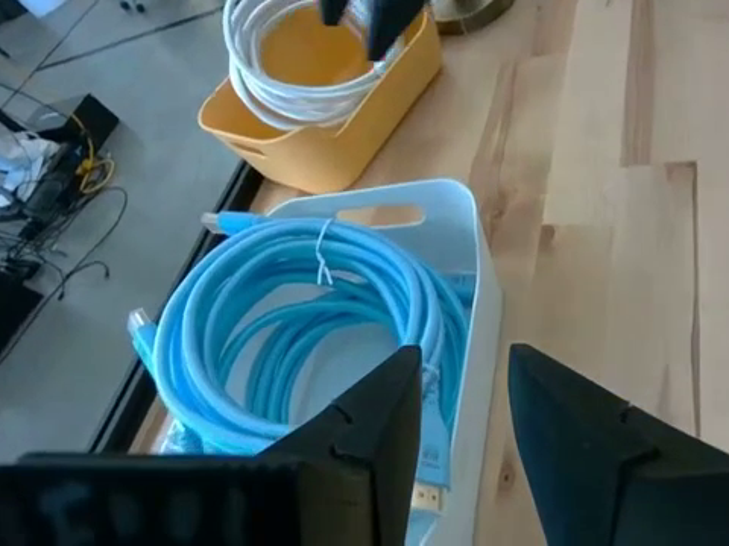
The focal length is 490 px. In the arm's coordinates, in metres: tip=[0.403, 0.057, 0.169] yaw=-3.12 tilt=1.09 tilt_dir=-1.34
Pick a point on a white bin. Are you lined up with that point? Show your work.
White bin: at (445, 241)
Going straight down, the gripper lands at: (565, 529)
Error right in the image ≈ -0.034 m
Error up in the image ≈ 0.150 m
Image right, in the arm's axes = (cos(yaw), sin(yaw)) = (cos(-3.12), sin(-3.12)) = (-1.000, -0.022)
Image up, in the arm's axes = (-sin(yaw), cos(yaw)) = (0.022, -1.000)
Move = error right × image right + error up × image up = -0.034 × (-1.000, -0.022) + 0.150 × (0.022, -1.000) = (0.037, -0.149) m
Goal = tip + move = (0.403, 0.057) + (0.037, -0.149) = (0.440, -0.092) m
Length of the move = √(0.037² + (-0.149)²) = 0.154 m
Lined up (within 0.02 m)? 0.154 ≥ 0.02, so no
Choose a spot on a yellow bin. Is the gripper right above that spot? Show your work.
Yellow bin: at (313, 158)
Going straight down, the gripper lands at: (565, 529)
Error right in the image ≈ -0.129 m
Error up in the image ≈ 0.257 m
Image right, in the arm's axes = (cos(yaw), sin(yaw)) = (cos(-3.12), sin(-3.12)) = (-1.000, -0.022)
Image up, in the arm's axes = (-sin(yaw), cos(yaw)) = (0.022, -1.000)
Move = error right × image right + error up × image up = -0.129 × (-1.000, -0.022) + 0.257 × (0.022, -1.000) = (0.135, -0.254) m
Goal = tip + move = (0.403, 0.057) + (0.135, -0.254) = (0.538, -0.197) m
Length of the move = √(0.135² + (-0.254)²) = 0.288 m
Lined up (within 0.02 m)? 0.288 ≥ 0.02, so no
